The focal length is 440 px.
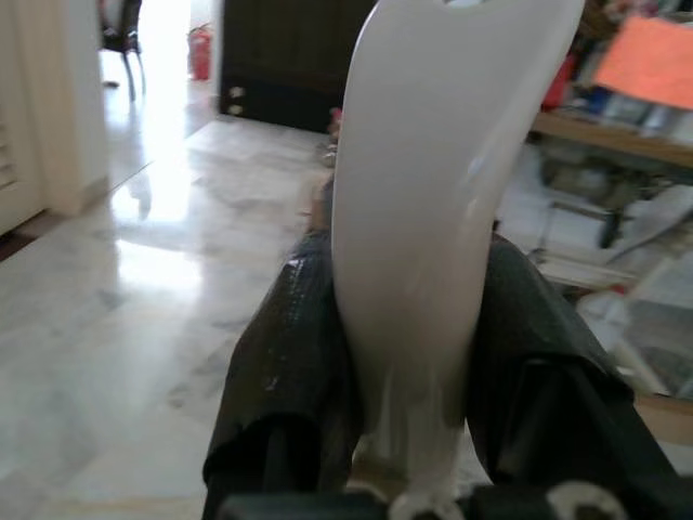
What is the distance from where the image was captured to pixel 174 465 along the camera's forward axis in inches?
33.17

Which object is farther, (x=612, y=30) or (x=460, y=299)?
(x=612, y=30)

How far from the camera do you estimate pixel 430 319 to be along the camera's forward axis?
0.198 ft

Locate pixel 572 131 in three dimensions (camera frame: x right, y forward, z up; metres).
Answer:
(0.450, 0.878, 0.243)

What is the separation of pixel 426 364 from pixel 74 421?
40.48 inches

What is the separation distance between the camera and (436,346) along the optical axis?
6.2cm

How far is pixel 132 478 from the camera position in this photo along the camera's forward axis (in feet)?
2.687

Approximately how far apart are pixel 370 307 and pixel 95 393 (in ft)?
3.440

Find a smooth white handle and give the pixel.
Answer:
(432, 206)

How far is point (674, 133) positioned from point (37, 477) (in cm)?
151.6

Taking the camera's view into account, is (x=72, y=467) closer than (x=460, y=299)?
No

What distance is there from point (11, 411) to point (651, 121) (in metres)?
1.549

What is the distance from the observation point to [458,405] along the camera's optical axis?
0.222 ft

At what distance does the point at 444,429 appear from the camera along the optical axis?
0.225 feet

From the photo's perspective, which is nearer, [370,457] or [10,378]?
[370,457]

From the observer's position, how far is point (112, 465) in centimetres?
82.7

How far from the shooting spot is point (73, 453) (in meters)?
0.829

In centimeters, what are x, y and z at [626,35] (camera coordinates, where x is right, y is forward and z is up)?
(56.5, 89.2, 44.1)
